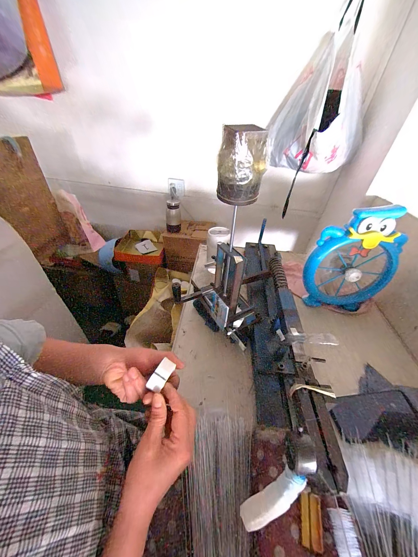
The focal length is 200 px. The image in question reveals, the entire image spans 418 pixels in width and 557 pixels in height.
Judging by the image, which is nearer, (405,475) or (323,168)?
(405,475)

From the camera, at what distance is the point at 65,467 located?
8.26 inches

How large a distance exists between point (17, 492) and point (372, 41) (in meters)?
1.289

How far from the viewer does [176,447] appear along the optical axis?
9.37 inches

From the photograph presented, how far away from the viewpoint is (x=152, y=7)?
37.4cm

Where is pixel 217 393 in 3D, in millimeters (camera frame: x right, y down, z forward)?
(17, 246, 434)

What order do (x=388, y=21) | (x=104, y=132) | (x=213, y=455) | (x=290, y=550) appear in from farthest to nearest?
(x=104, y=132) → (x=388, y=21) → (x=213, y=455) → (x=290, y=550)

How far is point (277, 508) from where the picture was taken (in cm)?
24.1

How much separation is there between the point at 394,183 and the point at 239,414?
3.120ft

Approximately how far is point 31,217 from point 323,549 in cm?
109.4

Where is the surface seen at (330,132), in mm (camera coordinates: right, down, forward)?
(375, -450, 627)

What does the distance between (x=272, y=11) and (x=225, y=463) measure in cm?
102.6

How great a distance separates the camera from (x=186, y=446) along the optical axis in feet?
0.797

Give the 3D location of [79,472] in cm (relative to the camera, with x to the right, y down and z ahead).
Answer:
(-13.9, 20.8, 21.7)

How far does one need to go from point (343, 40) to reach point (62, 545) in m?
1.259

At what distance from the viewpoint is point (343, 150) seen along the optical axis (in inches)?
30.80

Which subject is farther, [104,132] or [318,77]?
[104,132]

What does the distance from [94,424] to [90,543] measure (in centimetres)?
10.6

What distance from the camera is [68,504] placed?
19.6 cm

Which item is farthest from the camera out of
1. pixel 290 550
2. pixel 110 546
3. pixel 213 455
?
pixel 213 455

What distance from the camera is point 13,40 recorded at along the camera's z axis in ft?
2.422

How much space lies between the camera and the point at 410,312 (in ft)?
1.793

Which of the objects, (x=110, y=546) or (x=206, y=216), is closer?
(x=110, y=546)
